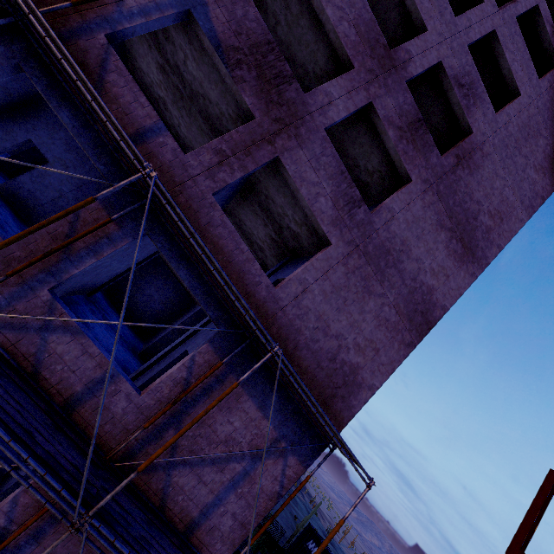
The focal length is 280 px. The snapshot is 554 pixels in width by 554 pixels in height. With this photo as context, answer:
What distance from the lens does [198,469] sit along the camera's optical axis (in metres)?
6.55

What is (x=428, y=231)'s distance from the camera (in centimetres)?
966

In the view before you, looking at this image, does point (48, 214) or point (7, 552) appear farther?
point (48, 214)

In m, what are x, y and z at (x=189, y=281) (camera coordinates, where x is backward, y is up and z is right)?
(-6.60, -0.11, -2.09)

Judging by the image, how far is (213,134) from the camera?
10.9m

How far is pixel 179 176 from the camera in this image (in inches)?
259

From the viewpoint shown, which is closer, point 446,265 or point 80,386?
point 80,386

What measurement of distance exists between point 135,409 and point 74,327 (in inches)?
86.1

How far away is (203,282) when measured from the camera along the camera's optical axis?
22.1 ft

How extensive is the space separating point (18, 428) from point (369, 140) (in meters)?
12.2

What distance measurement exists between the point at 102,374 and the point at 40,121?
41.7 feet

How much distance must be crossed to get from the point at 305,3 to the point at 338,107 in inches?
161

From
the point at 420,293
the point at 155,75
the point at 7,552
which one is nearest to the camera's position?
the point at 7,552

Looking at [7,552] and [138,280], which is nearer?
[7,552]

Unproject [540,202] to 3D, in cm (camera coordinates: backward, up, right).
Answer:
(-1234, 330, 1175)

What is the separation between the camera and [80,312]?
1016 cm

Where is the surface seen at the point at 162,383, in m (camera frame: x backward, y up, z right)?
(-6.31, -2.43, -2.61)

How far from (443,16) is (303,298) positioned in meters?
11.9

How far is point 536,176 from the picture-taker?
12273 millimetres

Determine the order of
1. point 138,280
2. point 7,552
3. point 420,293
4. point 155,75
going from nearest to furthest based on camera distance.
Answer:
point 7,552
point 420,293
point 155,75
point 138,280

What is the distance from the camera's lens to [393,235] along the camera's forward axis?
29.7ft

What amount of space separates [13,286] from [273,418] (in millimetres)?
6451

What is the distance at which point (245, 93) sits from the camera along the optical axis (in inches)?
287
